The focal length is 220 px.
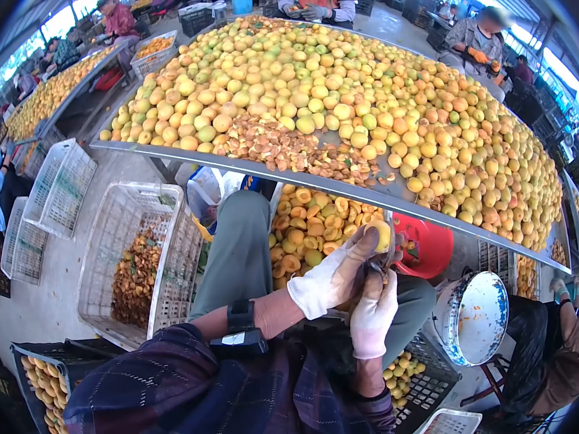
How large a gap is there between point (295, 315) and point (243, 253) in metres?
0.17

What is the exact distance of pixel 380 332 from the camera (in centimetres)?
24.8

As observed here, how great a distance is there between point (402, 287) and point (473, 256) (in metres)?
0.85

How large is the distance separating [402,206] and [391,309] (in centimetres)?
25.5

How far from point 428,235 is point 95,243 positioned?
1366 mm

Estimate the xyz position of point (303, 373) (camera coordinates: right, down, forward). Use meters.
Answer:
(0.019, 0.200, 0.232)

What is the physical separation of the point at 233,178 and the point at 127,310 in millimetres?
702

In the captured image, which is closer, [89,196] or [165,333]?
[165,333]

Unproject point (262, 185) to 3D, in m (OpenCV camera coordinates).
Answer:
(-0.102, -0.122, 0.840)

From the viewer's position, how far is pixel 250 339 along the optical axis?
0.23m

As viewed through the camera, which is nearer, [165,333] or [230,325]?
[165,333]

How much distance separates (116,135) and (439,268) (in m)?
1.23

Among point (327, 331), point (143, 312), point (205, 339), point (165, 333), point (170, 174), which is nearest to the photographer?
point (165, 333)

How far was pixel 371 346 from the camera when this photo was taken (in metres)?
0.25

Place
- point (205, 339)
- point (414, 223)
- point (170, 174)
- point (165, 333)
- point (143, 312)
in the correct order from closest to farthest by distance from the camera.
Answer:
point (165, 333), point (205, 339), point (143, 312), point (170, 174), point (414, 223)

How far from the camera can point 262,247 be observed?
459 mm

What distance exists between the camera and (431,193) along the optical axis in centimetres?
47.4

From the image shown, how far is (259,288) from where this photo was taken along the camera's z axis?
461mm

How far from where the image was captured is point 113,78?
1234mm

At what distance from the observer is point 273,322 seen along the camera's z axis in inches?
10.72

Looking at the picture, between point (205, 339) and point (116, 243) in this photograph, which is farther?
point (116, 243)

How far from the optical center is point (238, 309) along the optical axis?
27.0 cm

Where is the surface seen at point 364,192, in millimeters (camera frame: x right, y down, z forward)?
(156, -51, 441)
